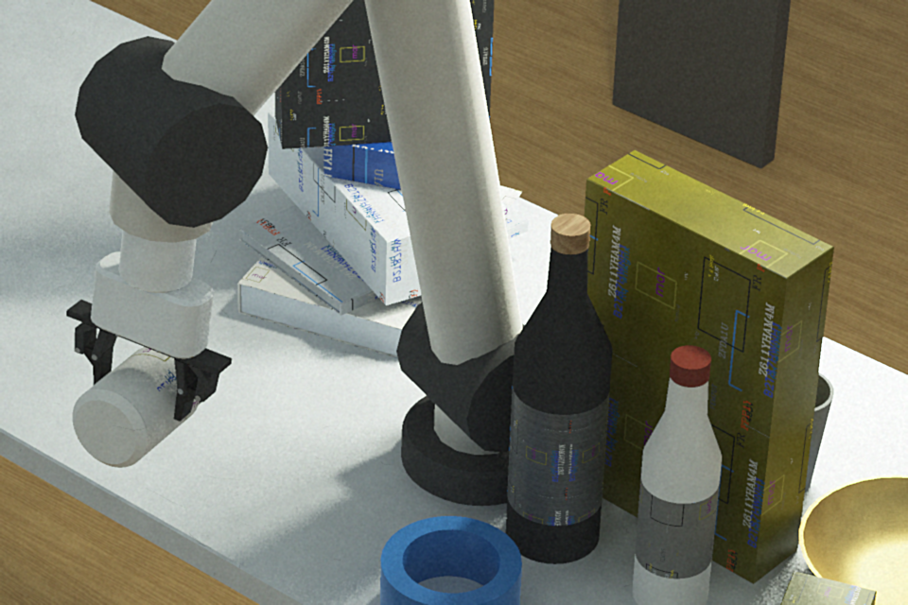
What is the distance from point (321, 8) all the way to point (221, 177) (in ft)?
0.45

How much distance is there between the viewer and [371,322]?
260.6 cm

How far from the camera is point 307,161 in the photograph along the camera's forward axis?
266.9 cm

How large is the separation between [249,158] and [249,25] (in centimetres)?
9.5

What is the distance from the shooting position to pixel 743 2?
422.1 centimetres

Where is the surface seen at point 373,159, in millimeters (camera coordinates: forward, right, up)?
(2614, -71, 125)

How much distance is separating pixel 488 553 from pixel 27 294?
56.4 cm

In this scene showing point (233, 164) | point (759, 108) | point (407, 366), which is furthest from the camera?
point (759, 108)

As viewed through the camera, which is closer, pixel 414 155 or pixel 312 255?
pixel 414 155

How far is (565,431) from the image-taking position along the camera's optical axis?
7.592ft

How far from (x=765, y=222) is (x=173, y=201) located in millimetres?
462

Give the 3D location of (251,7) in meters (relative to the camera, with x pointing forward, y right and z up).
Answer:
(2.098, -0.142, 0.207)

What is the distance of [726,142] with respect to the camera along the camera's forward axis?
4.36 metres

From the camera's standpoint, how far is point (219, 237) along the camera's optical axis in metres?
2.76

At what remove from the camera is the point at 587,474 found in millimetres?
2348

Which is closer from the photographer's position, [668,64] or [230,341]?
[230,341]

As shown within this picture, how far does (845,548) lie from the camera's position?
2.40 m

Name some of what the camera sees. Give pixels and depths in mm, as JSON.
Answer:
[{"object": "jar", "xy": [129, 409], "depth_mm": 2198}]
